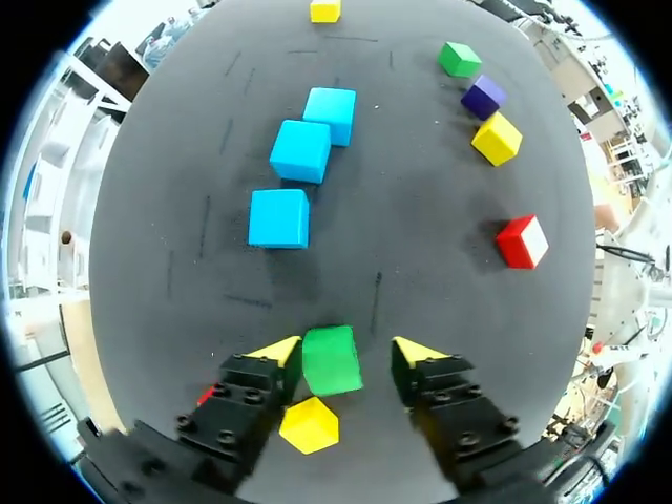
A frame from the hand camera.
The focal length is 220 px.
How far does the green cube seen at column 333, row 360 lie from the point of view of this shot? 11.0 cm
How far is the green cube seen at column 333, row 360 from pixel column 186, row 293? 12.1 cm
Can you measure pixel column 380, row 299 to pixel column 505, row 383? 16.1 cm
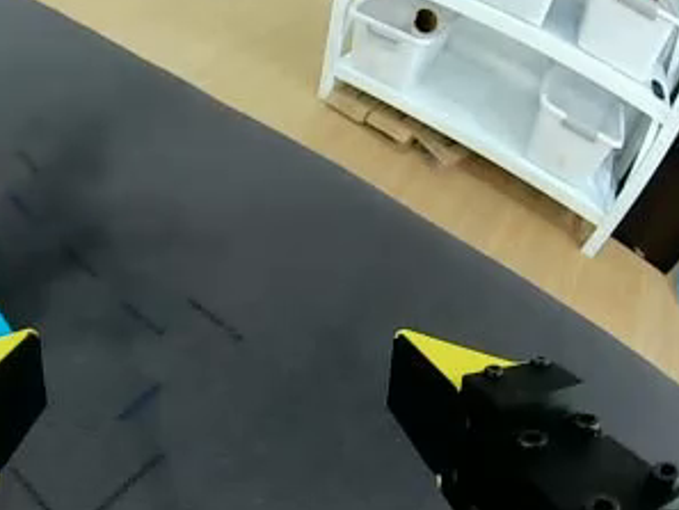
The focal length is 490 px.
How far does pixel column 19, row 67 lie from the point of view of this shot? 42.5 cm
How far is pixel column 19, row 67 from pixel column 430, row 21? 114.0 cm
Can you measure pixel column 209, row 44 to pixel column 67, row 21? 136.0 cm
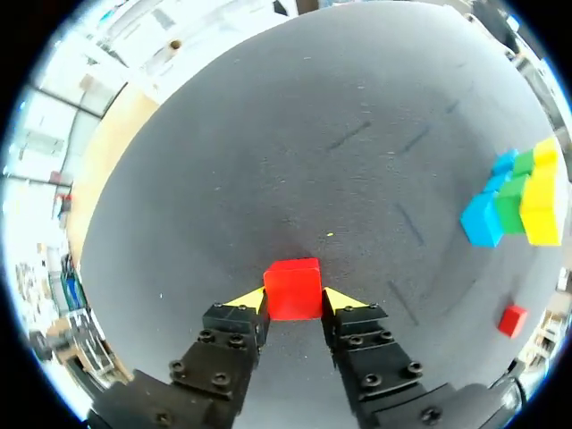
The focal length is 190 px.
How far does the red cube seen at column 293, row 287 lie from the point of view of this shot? 9.5 cm
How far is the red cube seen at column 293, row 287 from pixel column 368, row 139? 10.9 cm
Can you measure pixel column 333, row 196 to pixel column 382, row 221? 3.7 cm
